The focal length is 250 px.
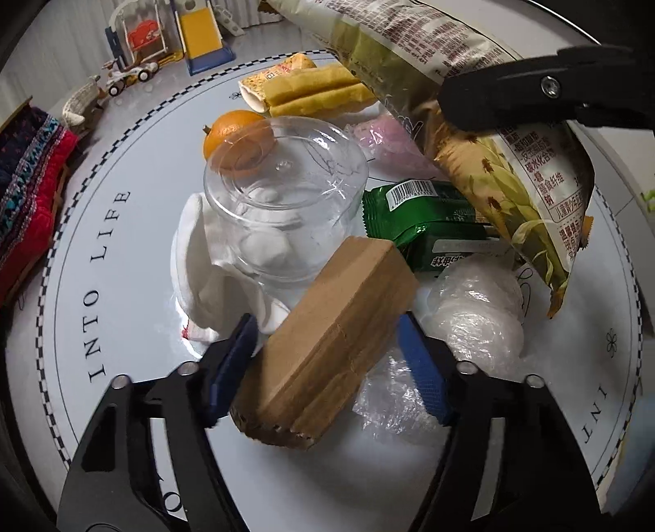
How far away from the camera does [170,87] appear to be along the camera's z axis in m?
1.24

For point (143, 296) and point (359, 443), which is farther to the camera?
point (143, 296)

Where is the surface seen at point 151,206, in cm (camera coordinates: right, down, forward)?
(-16.1, -4.9, 18.4)

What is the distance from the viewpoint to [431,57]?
5.7cm

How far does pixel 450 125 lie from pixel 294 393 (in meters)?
0.11

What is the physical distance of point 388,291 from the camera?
0.363 ft

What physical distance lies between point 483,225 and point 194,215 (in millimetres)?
148

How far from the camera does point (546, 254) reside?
6.4cm

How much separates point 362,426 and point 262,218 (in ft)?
0.39

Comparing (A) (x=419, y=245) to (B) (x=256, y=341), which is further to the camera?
(A) (x=419, y=245)

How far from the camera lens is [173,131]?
0.776 feet

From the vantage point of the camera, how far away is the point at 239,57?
1395mm

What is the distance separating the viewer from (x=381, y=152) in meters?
0.17

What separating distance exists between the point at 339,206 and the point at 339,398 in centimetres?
8.4

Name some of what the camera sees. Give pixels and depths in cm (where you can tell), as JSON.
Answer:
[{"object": "green wrapper", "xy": [425, 213], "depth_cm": 12.4}, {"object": "brown cardboard box", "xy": [327, 348], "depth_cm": 9.2}, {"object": "round white table", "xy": [102, 286]}, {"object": "overturned clear plastic cup", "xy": [283, 204]}]

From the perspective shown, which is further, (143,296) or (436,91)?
(143,296)

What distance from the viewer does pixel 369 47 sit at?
0.07 m

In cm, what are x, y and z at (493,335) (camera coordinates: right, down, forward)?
(7.8, 3.5, 9.7)
